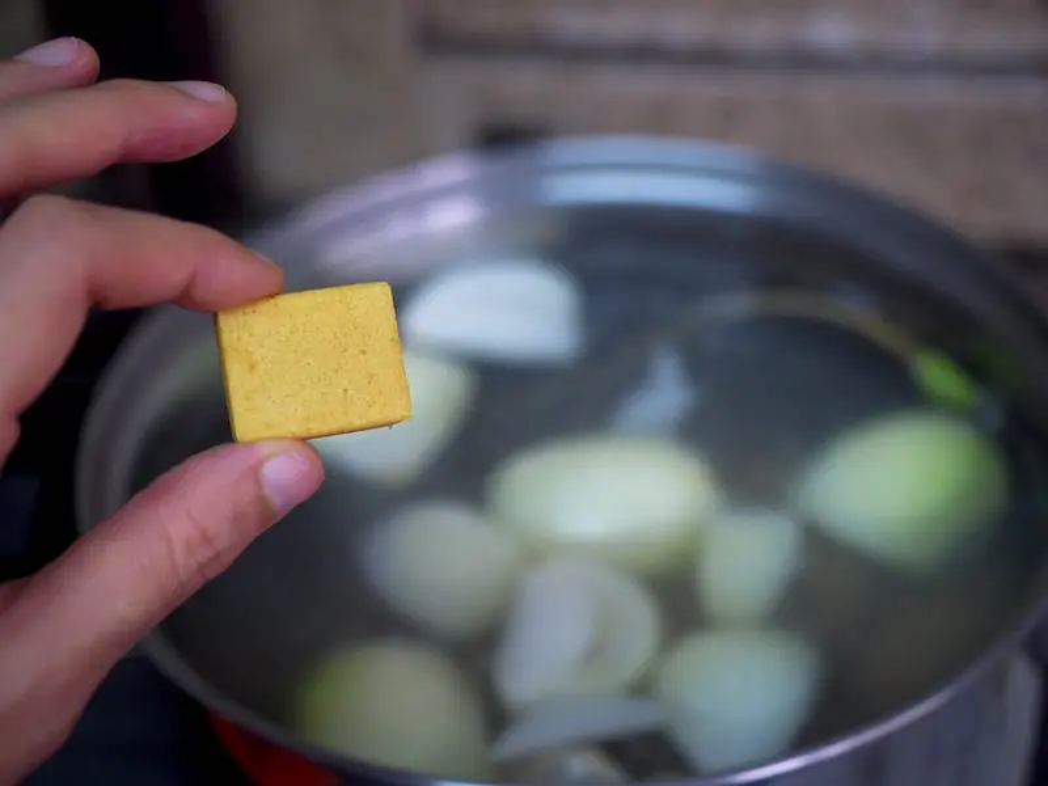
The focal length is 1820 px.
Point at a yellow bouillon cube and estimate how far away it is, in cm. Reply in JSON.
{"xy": [312, 364], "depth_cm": 33.6}
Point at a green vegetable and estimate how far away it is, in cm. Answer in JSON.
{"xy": [905, 487], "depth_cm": 43.6}
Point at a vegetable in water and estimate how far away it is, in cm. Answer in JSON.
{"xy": [608, 499], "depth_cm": 43.4}
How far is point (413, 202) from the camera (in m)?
0.493
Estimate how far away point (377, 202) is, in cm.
48.9
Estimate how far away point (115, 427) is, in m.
0.415
